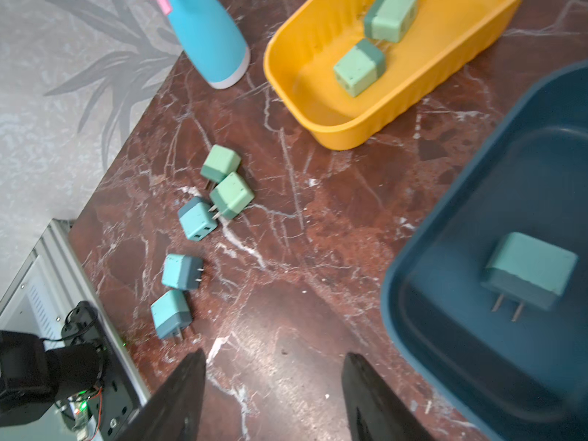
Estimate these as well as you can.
Operator: The light-blue spray bottle located at (x=209, y=38) and the spot at (x=225, y=272): distance?
Robot: The distance is about 29.3 centimeters.
Operator: Which one is closer to the lens, the light-blue spray bottle located at (x=209, y=38) or the spot at (x=380, y=279), in this image?
Robot: The spot at (x=380, y=279), I think.
Operator: Between the dark blue bin located at (x=462, y=214) and the spot at (x=380, y=279), what's the distance?
Robot: approx 9.5 centimeters
Operator: Looking at this photo, what's the depth of the dark blue bin located at (x=462, y=214)?
Robot: Looks like 25.1 centimeters.
Operator: Give me the depth of the spot at (x=319, y=379).
Robot: The spot at (x=319, y=379) sits about 26.0 centimeters away.
